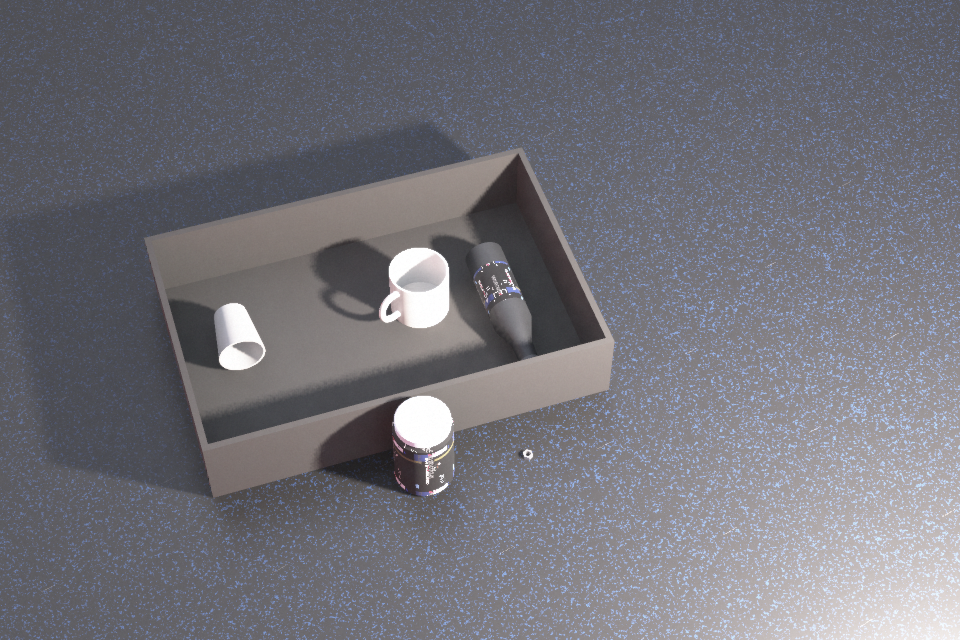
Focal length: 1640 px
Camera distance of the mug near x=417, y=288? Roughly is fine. 255 cm
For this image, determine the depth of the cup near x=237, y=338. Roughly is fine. 241 cm
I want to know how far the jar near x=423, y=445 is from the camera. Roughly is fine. 223 cm
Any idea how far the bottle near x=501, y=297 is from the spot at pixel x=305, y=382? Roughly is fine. 32 cm
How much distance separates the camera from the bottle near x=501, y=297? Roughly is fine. 247 cm
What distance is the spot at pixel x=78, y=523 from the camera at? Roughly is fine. 230 cm
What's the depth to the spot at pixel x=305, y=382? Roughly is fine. 245 cm
